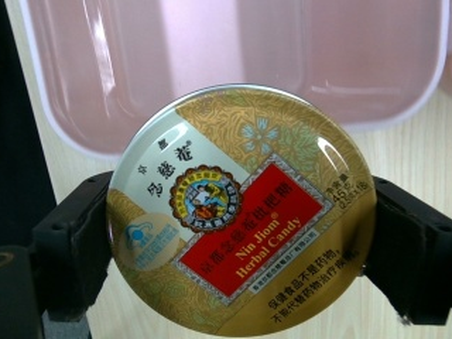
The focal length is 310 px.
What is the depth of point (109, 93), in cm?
23.5
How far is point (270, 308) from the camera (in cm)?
7.6
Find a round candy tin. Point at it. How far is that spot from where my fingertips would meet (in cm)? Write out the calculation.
Where the fingertips would meet: at (228, 192), depth: about 11.2 cm
Round candy tin: at (240, 195), depth: about 6.9 cm
Ahead = object depth - fingertip depth = 6.9 - 11.2 = -4.3 cm
Right of the fingertips: about -0.1 cm
Down from the fingertips: about -0.3 cm
Straight-line distance = sqrt(ahead^2 + right^2 + down^2) = sqrt((-4.3)^2 + (-0.1)^2 + (-0.3)^2) = 4.3 cm
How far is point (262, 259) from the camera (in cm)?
7.3
